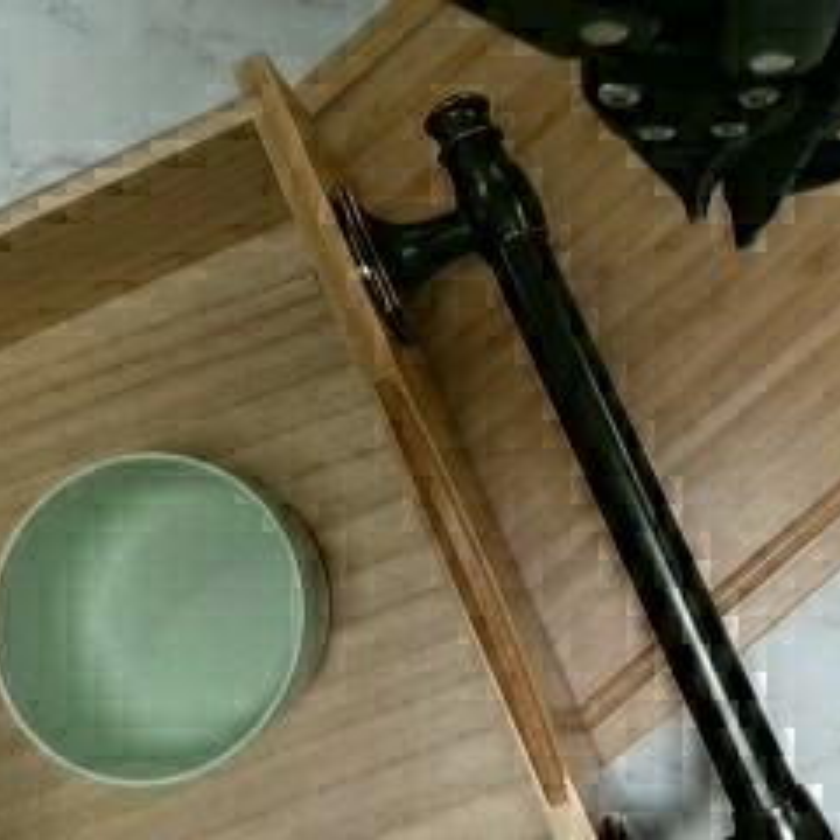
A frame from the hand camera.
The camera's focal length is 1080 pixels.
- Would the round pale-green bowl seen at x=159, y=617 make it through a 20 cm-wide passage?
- yes
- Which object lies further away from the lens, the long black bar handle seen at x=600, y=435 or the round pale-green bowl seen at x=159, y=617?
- the round pale-green bowl
